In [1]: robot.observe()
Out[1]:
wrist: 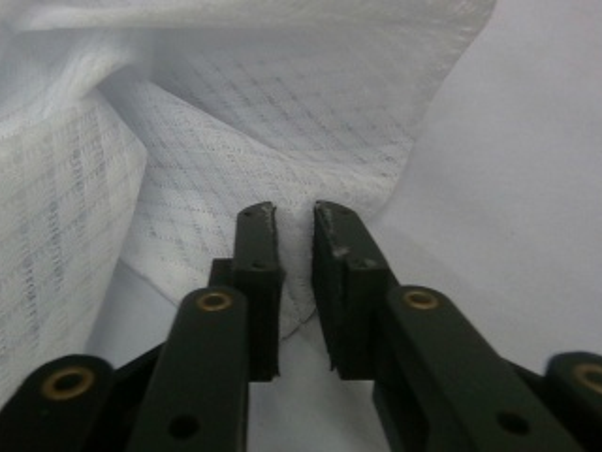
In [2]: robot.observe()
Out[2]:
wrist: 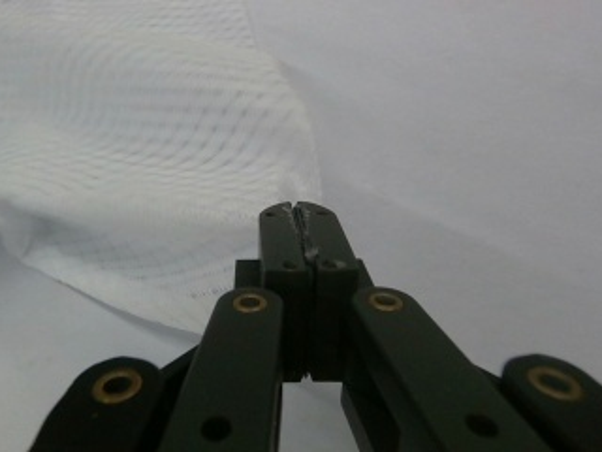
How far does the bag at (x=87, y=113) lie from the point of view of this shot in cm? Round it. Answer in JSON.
{"value_cm": 17}
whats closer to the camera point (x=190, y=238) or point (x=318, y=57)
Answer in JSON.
{"value": "point (x=190, y=238)"}
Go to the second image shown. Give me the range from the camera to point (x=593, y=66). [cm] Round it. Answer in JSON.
{"value_cm": 15}
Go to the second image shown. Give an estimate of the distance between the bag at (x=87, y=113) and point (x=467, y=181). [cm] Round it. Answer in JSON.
{"value_cm": 16}
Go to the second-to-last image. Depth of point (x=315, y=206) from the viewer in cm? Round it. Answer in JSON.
{"value_cm": 10}
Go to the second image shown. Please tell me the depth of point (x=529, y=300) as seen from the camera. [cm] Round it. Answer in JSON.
{"value_cm": 13}
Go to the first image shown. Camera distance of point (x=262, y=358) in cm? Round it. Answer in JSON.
{"value_cm": 8}
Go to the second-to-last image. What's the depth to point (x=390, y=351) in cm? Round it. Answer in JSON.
{"value_cm": 7}
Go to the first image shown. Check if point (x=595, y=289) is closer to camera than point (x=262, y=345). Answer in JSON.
{"value": false}
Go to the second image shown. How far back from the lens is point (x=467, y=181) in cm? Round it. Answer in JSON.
{"value_cm": 14}
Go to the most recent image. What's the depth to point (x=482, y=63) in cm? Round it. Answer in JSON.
{"value_cm": 16}
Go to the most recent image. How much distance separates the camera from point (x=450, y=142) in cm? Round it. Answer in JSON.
{"value_cm": 15}
